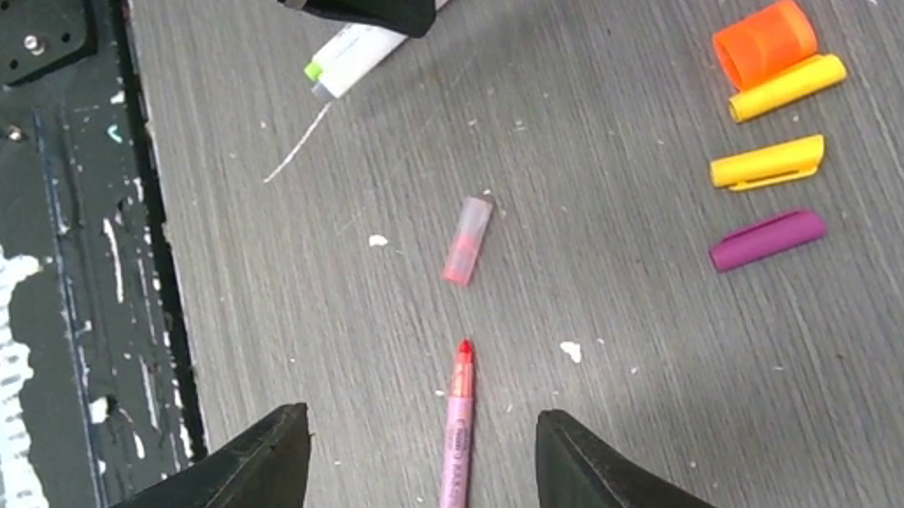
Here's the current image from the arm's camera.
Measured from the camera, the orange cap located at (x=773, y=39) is 0.27 metres away.
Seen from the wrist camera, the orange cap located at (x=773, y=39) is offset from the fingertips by 0.14 metres to the right.
